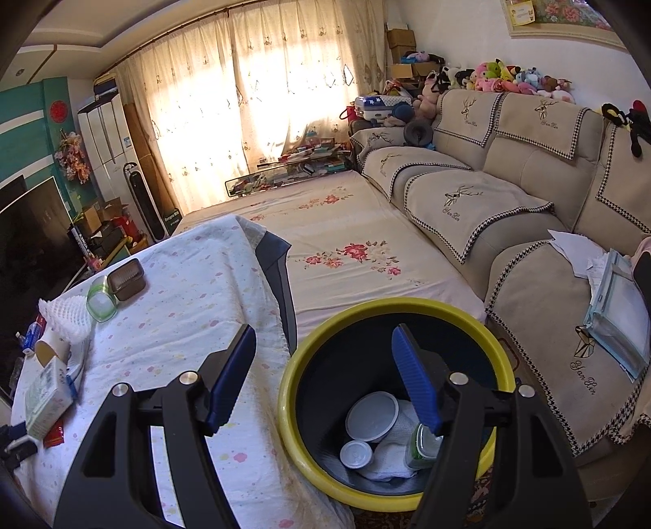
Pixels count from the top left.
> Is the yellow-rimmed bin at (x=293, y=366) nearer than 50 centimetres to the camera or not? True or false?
True.
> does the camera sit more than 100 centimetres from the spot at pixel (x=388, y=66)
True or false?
True.
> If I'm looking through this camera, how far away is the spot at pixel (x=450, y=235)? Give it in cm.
Approx. 89.4 centimetres.
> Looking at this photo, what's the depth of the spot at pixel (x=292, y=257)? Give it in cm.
Approx. 127.1 centimetres.
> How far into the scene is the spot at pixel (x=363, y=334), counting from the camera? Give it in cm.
Approx. 29.5 centimetres.
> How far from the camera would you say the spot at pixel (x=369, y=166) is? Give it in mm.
Approx. 1752 millimetres.
